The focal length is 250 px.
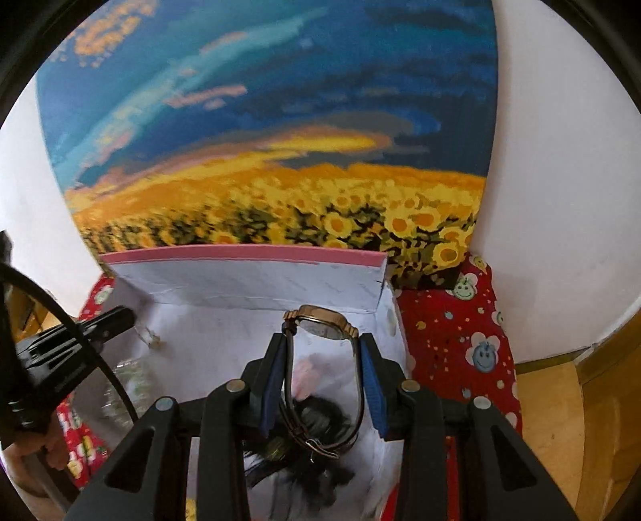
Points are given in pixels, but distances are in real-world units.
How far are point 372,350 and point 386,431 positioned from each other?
0.128 ft

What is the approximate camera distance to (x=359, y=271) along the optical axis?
0.152m

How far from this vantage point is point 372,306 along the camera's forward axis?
0.635ft

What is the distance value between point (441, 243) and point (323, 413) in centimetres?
15.7

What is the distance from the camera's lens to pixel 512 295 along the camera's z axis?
0.913ft

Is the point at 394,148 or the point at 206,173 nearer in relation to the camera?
the point at 394,148

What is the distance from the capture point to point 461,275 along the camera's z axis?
22.7 cm

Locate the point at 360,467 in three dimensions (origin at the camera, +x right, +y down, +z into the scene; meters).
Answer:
(0.026, 0.128, 0.128)

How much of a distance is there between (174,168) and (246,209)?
0.246 feet

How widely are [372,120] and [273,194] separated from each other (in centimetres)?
8.9

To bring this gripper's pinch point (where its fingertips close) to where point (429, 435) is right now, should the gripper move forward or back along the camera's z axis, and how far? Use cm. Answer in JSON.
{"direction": "back", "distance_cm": 7.8}

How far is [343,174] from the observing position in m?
0.158

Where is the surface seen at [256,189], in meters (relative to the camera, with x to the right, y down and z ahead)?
(-0.049, -0.067, 0.173)

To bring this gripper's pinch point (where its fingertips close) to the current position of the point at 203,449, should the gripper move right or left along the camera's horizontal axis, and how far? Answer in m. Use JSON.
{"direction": "left", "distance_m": 0.031}

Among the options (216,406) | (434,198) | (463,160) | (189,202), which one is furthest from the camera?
(189,202)

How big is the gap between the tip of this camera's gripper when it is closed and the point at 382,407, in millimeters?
64

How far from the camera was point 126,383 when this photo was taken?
0.572 ft

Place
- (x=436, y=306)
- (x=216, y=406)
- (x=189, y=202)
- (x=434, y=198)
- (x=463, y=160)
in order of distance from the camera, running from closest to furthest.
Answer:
(x=216, y=406) → (x=463, y=160) → (x=434, y=198) → (x=189, y=202) → (x=436, y=306)

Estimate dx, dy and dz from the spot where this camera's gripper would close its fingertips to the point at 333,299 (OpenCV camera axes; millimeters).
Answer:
(8, -19, 65)

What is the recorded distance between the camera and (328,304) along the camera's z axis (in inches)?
7.96

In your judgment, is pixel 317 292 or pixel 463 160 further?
pixel 317 292

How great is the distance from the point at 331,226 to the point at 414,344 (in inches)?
4.63

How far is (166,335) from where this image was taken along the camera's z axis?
0.212 metres

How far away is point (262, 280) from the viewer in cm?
18.3

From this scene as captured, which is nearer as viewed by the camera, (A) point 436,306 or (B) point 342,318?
(B) point 342,318

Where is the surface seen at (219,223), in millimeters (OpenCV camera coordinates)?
(-89, -48, 198)

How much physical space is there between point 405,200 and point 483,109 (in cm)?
9.2
